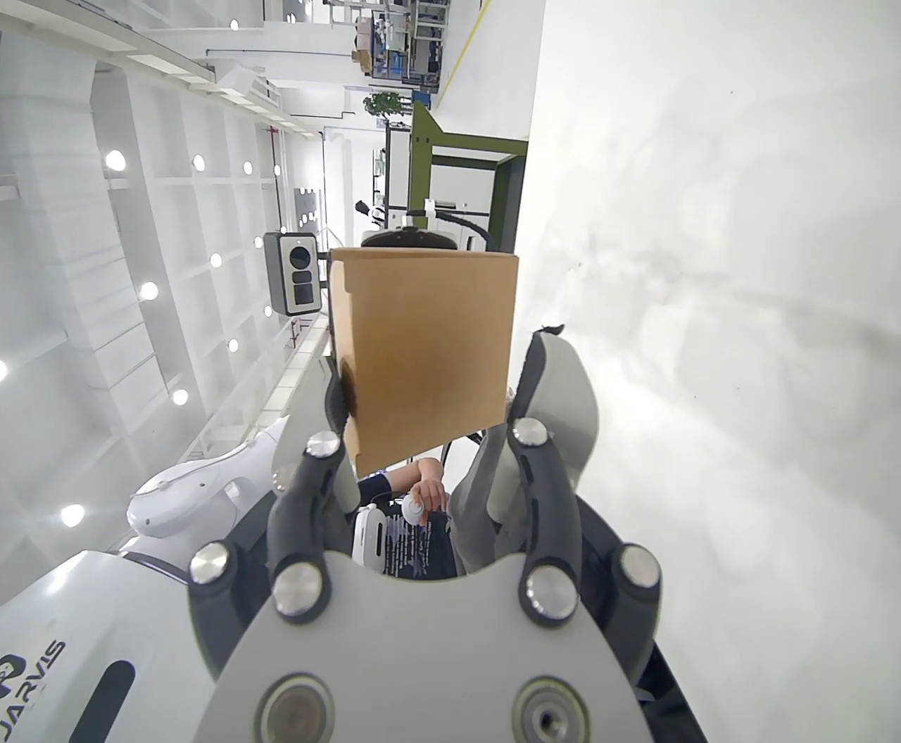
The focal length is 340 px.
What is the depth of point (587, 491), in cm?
36.5
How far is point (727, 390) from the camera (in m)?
0.205
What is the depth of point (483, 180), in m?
1.085
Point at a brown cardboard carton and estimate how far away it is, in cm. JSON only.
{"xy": [424, 324], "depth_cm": 12.4}
